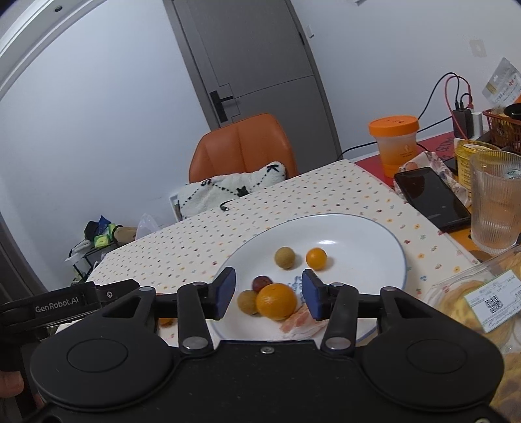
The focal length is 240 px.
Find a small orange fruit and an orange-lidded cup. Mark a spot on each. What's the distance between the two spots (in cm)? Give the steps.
Small orange fruit: at (275, 301), depth ~ 22.0 cm
Orange-lidded cup: at (393, 132), depth ~ 37.6 cm
Difference across the image ~ 31.5 cm
Depth difference = 37.6 - 22.0 = 15.6 cm
Straight-line distance = sqrt(difference across the image**2 + depth difference**2) = sqrt(31.5**2 + 15.6**2) = 35.2 cm
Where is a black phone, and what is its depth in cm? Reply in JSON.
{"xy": [424, 188], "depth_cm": 32.2}
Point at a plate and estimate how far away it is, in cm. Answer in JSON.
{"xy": [366, 257], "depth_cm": 25.2}
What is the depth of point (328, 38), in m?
1.181
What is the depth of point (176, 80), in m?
1.467
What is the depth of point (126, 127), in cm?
153.2
